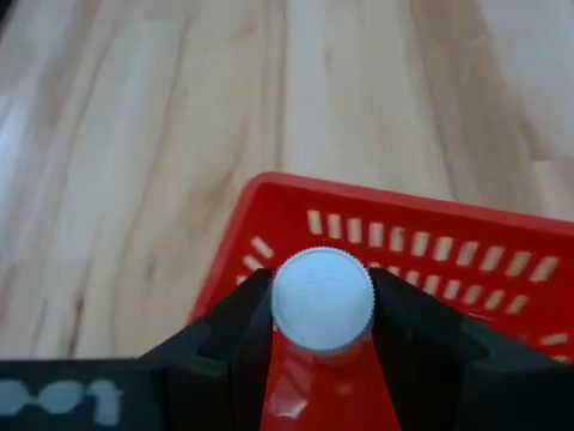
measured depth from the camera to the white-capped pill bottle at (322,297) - 9.6 cm
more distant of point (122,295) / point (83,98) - point (83,98)
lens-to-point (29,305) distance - 19.2 cm
